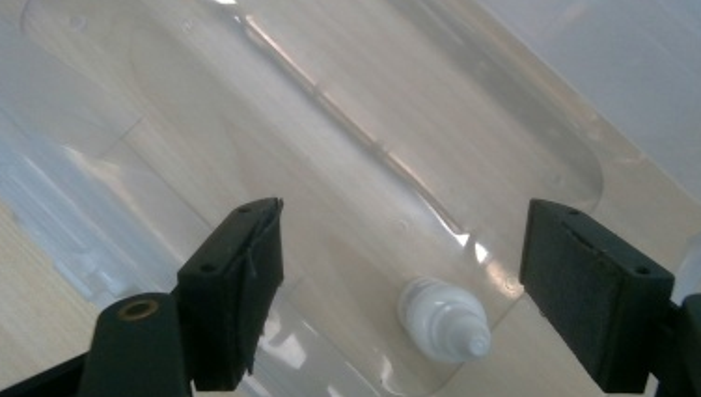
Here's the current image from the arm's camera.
### Say how much deeper the point at (526, 297) sits than the small white bottle seen at (442, 319). Answer in centimeters.
7.2 cm behind.

### the depth at the point at (153, 327), in centimeters?
Roughly 6.2 cm from the viewpoint.

### Give me the range from the camera to the point at (110, 21). Answer in centimeters.
Looks like 22.5 cm.

